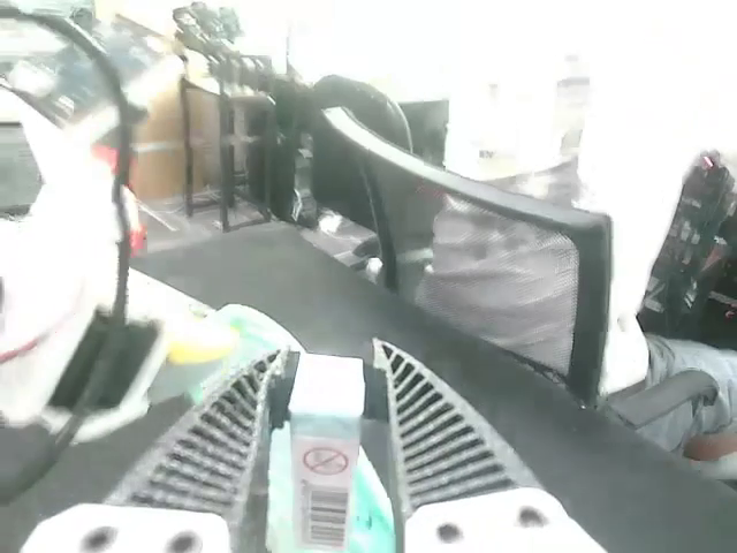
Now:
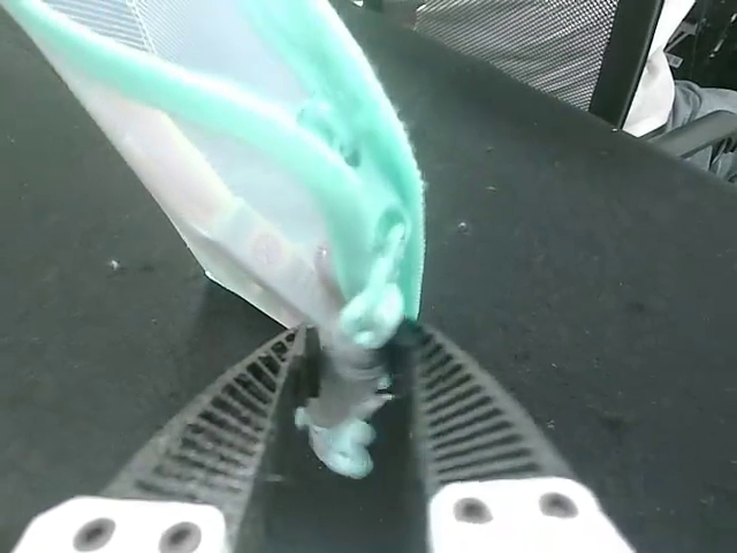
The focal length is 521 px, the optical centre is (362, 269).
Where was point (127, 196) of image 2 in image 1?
hidden
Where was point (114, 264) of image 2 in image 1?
hidden
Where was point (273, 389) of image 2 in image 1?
on the gripper
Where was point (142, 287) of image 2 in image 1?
hidden
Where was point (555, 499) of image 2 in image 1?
on the gripper
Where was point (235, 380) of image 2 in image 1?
on the gripper
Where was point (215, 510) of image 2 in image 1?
on the gripper
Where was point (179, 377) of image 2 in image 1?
out of view
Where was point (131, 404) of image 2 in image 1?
out of view
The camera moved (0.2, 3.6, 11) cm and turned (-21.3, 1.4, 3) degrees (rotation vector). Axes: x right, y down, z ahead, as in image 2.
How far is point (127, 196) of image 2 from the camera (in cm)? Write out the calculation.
Same point in image 1: hidden, so can't triangulate
Depth ≈ 33.7 cm
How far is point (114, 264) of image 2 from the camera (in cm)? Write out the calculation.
Same point in image 1: hidden, so can't triangulate
Depth ≈ 29.8 cm
